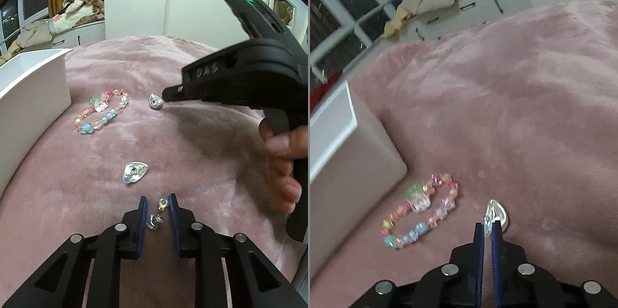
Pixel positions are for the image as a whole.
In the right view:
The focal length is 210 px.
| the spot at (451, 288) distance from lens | 68 millimetres. |
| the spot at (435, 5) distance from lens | 1210 millimetres. |
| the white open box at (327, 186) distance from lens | 186 millimetres. |
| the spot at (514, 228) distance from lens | 134 millimetres. |
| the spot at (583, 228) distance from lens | 103 millimetres. |
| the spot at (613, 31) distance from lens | 166 millimetres. |
